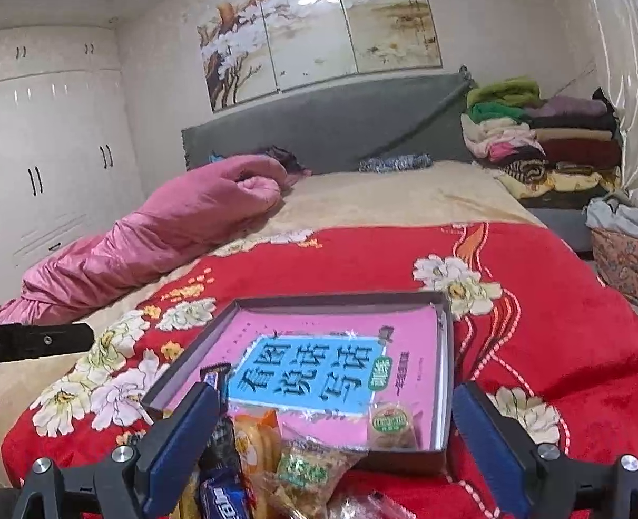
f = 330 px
How far is the spot at pixel column 113, row 339 from me, looking through this camera in centimetres?
Answer: 44.5
How much distance separates the camera from the spot at pixel column 337, row 291 in centimetres?
Answer: 49.6
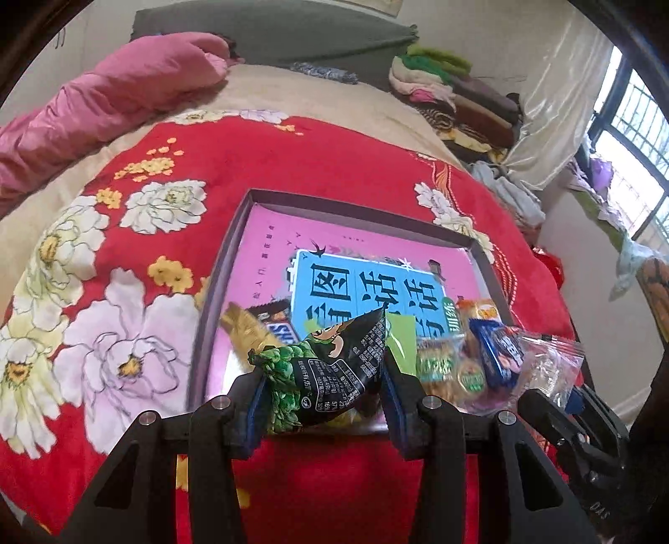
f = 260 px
How far is the spot at pixel column 515, row 416 from me, looking through this camera in centimetres?
Answer: 6.2
How much distance separates the camera from the spot at pixel column 530, row 288 in centimetres?
Answer: 31.5
